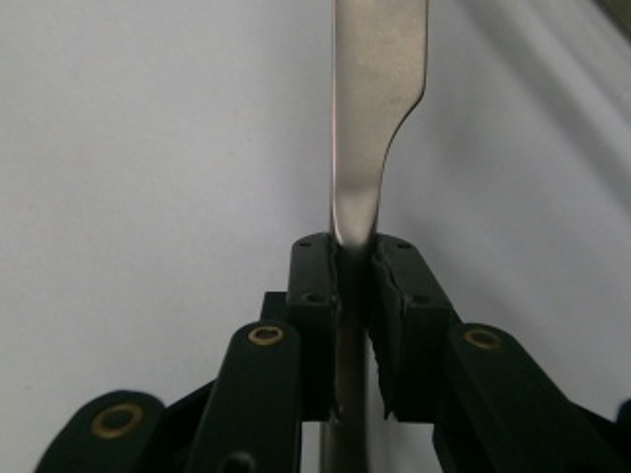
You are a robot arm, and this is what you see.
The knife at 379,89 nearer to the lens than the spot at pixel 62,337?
Yes.
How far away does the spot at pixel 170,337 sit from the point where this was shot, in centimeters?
It's 13.5 centimeters away.
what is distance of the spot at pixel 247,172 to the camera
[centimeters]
Approximately 13.5 centimeters.
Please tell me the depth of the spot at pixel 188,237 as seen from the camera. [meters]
It's about 0.135 meters away.
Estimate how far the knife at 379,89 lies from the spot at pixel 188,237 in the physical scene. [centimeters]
~7.8 centimeters
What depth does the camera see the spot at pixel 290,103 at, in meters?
That's 0.135 meters.
